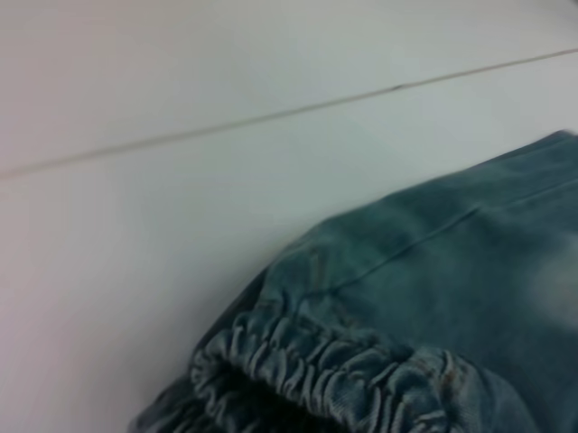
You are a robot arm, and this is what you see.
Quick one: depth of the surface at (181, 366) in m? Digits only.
0.28
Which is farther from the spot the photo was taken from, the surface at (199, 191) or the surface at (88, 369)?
surface at (199, 191)
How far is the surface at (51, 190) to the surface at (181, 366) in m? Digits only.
0.14
